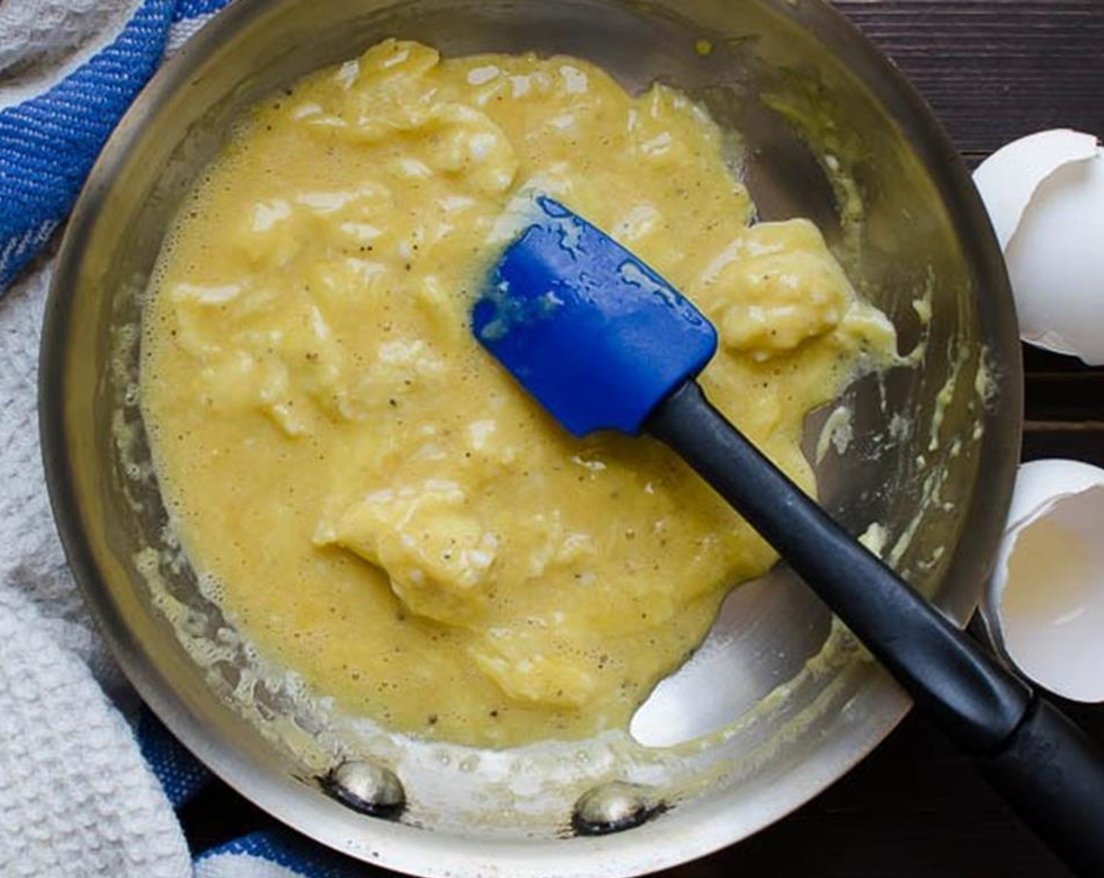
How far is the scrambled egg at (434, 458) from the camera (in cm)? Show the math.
Edges: (684, 94), (310, 686)
Physical span ≈ 18.1 cm
Span in pixels = √((684 - 310)² + (686 - 94)²) = 700 px
Focal length ≈ 1870 px
Depth = focal length × physical span / span in pixels = 1870 × 18.1 / 700 = 48.4 cm
